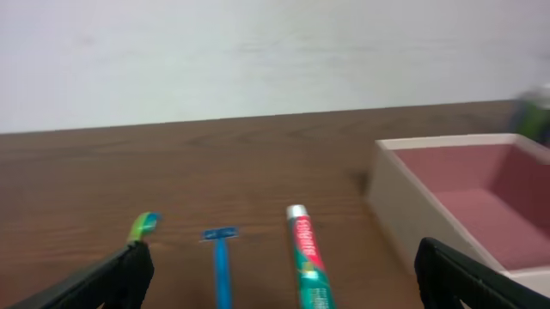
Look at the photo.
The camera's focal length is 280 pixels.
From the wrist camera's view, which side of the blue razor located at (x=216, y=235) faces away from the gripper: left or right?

left

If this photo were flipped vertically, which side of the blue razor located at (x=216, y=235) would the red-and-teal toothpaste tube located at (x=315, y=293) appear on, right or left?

right

